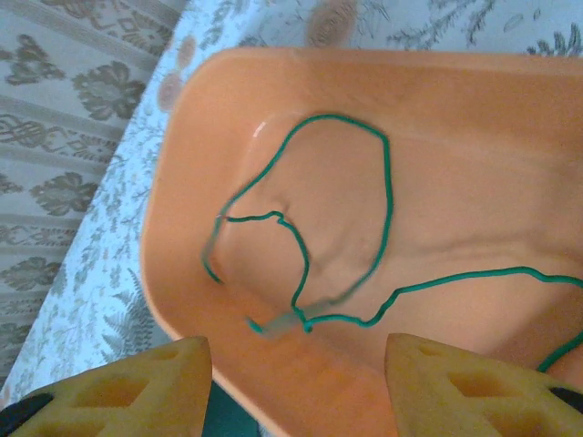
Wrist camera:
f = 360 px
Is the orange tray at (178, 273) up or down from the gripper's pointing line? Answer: Down
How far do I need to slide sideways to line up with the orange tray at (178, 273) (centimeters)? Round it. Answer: Left by 8 centimetres
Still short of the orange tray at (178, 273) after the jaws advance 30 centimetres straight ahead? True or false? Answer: False
